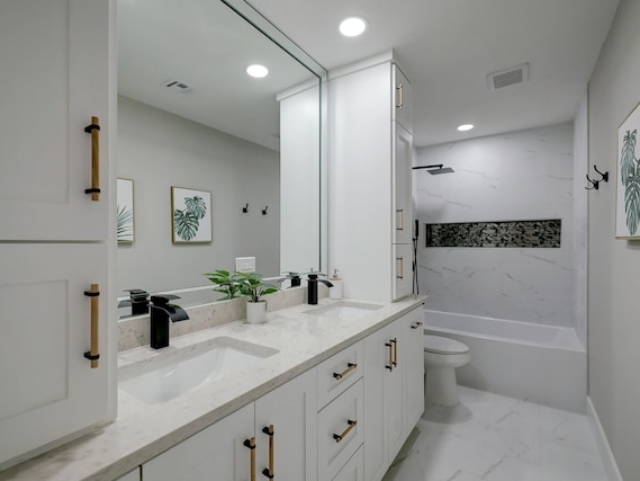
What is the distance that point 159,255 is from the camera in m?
1.31

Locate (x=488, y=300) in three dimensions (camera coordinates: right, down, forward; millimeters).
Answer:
(1919, 681, 3695)

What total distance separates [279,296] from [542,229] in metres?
3.06

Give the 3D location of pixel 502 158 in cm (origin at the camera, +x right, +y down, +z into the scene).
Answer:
(203, -92, 363)

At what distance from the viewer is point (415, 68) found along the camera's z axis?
221 centimetres

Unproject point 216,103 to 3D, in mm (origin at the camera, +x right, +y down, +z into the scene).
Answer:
(-540, -712, 1628)

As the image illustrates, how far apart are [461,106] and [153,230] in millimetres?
2738

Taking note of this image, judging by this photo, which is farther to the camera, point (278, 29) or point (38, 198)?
point (278, 29)

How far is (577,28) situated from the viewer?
5.97 ft

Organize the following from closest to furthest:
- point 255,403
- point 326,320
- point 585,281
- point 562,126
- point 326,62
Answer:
point 255,403 → point 326,320 → point 326,62 → point 585,281 → point 562,126

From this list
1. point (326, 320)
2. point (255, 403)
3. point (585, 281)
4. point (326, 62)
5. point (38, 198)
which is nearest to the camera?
point (38, 198)

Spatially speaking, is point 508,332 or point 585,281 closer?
point 585,281

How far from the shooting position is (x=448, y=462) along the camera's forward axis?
1945 mm

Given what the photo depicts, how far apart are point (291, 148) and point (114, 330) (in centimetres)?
165

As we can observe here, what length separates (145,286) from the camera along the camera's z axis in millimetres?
1262

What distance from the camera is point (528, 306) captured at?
3.48 m

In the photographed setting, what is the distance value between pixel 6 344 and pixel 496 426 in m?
2.83

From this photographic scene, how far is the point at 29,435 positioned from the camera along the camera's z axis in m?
0.55

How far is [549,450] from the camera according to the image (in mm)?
2098

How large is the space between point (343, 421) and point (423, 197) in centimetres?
335

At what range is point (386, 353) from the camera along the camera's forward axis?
66.0 inches

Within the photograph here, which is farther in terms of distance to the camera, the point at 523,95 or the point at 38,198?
the point at 523,95

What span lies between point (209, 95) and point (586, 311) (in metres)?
3.06
